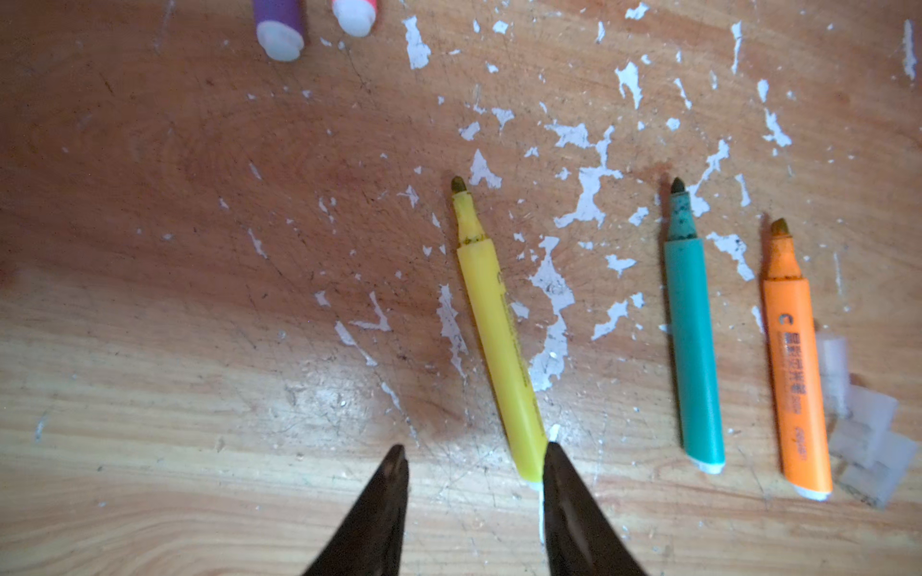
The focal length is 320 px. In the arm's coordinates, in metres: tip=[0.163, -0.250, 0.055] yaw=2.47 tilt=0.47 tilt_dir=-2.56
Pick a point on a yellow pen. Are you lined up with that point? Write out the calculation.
Yellow pen: at (499, 339)
Spot straight below the gripper: (448, 400)
Gap right in the image ≈ 0.019 m
Gap up in the image ≈ 0.026 m
Image right, in the arm's axes = (cos(yaw), sin(yaw)) = (cos(2.47), sin(2.47)) = (-0.783, 0.622)
Image up, in the arm's axes = (-sin(yaw), cos(yaw)) = (-0.622, -0.783)
Move = gap right × image right + gap up × image up = 0.019 × (-0.783, 0.622) + 0.026 × (-0.622, -0.783) = (-0.031, -0.009) m
Goal = tip + move = (0.163, -0.250) + (-0.031, -0.009) = (0.132, -0.259) m
Length of the move = √((-0.031)² + (-0.009)²) = 0.032 m
Lined up (within 0.02 m)? 0.032 ≥ 0.02, so no
